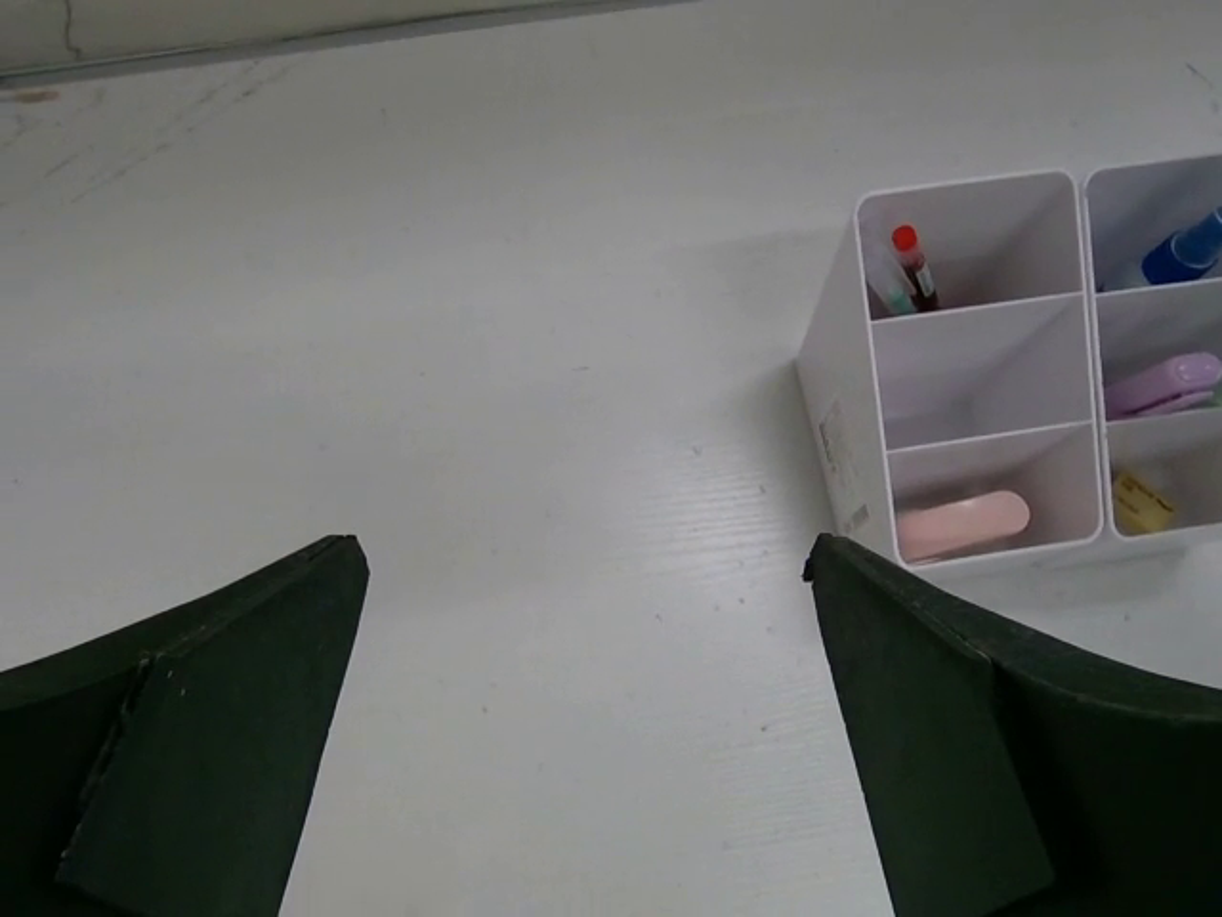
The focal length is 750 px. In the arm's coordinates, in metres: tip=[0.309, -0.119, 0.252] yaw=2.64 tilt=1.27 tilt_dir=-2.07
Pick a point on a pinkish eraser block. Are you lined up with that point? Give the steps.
Pinkish eraser block: at (961, 522)
Spot straight below the gripper: (613, 679)
Error right in the image ≈ 0.167 m
Error up in the image ≈ 0.065 m
Image right, in the arm's axes = (cos(yaw), sin(yaw)) = (cos(2.64), sin(2.64)) = (-0.877, 0.481)
Image up, in the arm's axes = (-sin(yaw), cos(yaw)) = (-0.481, -0.877)
Move = error right × image right + error up × image up = 0.167 × (-0.877, 0.481) + 0.065 × (-0.481, -0.877) = (-0.178, 0.023) m
Target = tip + move = (0.309, -0.119) + (-0.178, 0.023) = (0.131, -0.096) m
Length of the move = √((-0.178)² + 0.023²) = 0.179 m
Lined up (within 0.02 m)? 0.179 ≥ 0.02, so no
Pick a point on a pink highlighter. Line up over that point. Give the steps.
Pink highlighter: at (1161, 386)
Spot straight below the gripper: (613, 679)
Error right in the image ≈ 0.225 m
Error up in the image ≈ 0.099 m
Image right, in the arm's axes = (cos(yaw), sin(yaw)) = (cos(2.64), sin(2.64)) = (-0.877, 0.481)
Image up, in the arm's axes = (-sin(yaw), cos(yaw)) = (-0.481, -0.877)
Move = error right × image right + error up × image up = 0.225 × (-0.877, 0.481) + 0.099 × (-0.481, -0.877) = (-0.245, 0.021) m
Target = tip + move = (0.309, -0.119) + (-0.245, 0.021) = (0.064, -0.098) m
Length of the move = √((-0.245)² + 0.021²) = 0.246 m
Lined up to begin with (within 0.02 m)? 0.246 ≥ 0.02, so no
